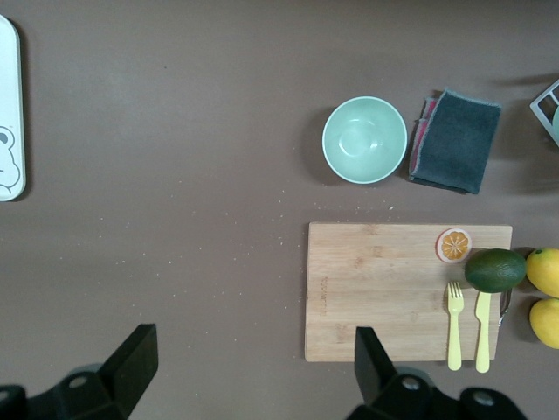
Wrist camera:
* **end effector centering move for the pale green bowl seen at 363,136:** right: 5.4 in / up: 5.2 in
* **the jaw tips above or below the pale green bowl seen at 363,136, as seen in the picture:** below
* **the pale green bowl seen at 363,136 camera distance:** 19.9 in
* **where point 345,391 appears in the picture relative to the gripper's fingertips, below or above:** below
